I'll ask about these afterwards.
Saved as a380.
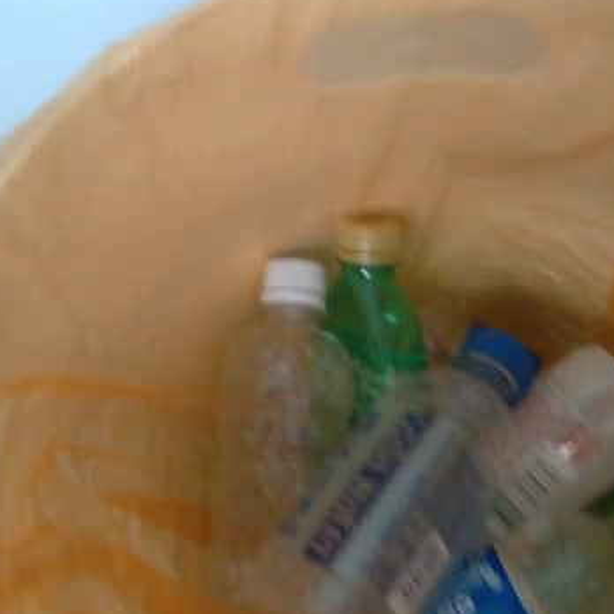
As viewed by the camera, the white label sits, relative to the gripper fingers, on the right.
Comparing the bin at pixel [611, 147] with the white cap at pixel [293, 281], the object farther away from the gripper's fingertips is the white cap.
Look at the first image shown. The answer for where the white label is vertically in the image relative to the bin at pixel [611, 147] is down.
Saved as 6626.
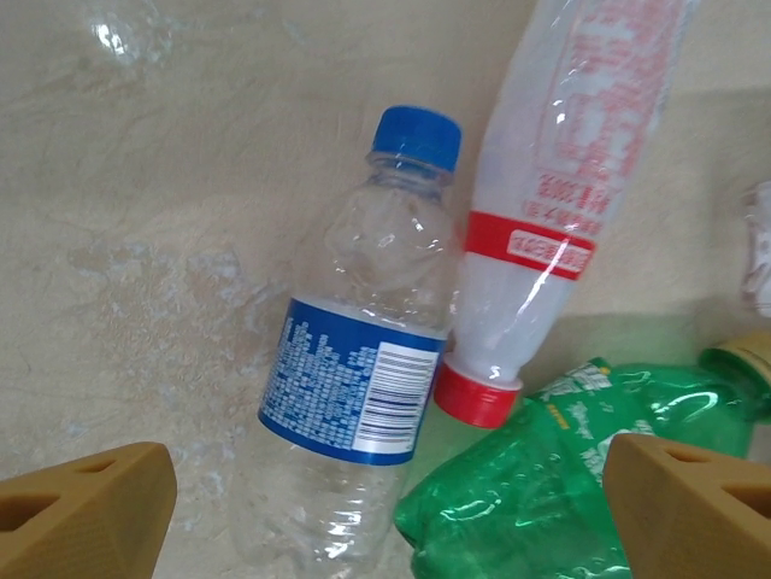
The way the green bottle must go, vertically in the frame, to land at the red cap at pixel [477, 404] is up.
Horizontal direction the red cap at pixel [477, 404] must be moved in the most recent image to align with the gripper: left.
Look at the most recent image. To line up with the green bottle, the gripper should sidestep right.
